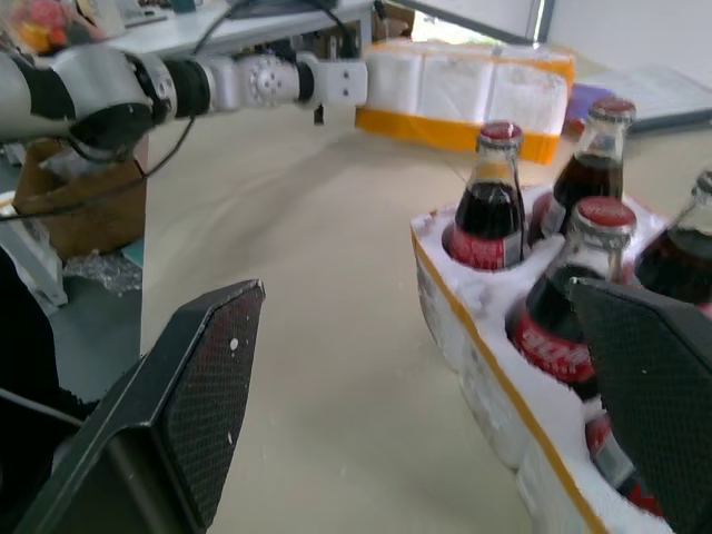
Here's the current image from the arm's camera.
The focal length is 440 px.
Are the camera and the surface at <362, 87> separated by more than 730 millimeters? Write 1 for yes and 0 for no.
0
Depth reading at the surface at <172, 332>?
71 millimeters
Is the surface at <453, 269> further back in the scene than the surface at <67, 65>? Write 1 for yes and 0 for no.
0
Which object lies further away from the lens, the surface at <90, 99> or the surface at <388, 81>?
the surface at <388, 81>
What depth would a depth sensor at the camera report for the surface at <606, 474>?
182 millimeters
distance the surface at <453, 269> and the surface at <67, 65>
349 millimeters
